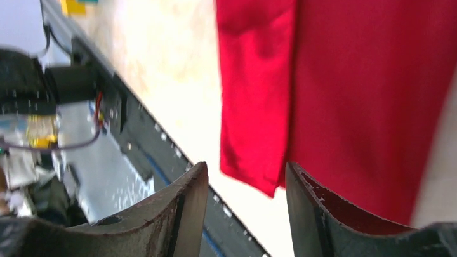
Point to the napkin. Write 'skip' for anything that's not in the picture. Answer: (365, 69)
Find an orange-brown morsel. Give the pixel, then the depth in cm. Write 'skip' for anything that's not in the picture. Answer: skip
